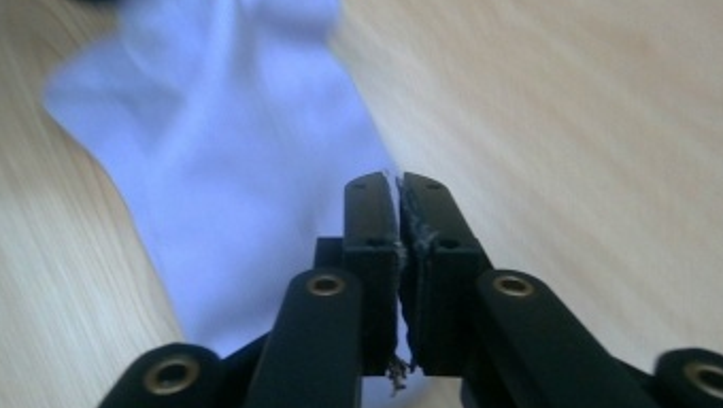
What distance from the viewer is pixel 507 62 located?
19.8 cm

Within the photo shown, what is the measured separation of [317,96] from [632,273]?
0.13m

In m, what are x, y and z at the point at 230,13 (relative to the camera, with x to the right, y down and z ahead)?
(-0.053, -0.078, 0.184)

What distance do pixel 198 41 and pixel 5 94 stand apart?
82 mm

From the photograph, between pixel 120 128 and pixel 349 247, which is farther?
pixel 120 128

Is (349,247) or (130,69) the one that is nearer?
(349,247)

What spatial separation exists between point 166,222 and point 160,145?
0.100 ft

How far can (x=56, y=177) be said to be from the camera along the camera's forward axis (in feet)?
0.55

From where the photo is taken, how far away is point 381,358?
0.253 ft

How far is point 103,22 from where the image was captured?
19.8 centimetres

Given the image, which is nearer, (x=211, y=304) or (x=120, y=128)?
(x=211, y=304)

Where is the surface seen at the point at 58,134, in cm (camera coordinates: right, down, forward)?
(-11.9, -2.7, 17.5)

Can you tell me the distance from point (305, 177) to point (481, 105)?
0.08 meters

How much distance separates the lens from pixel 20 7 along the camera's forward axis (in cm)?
19.9

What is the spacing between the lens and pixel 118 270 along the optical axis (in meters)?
0.15

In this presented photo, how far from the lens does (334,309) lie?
2.59 inches

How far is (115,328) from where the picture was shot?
0.484 feet

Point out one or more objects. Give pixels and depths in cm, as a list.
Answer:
- sock (224,120): 17.5 cm
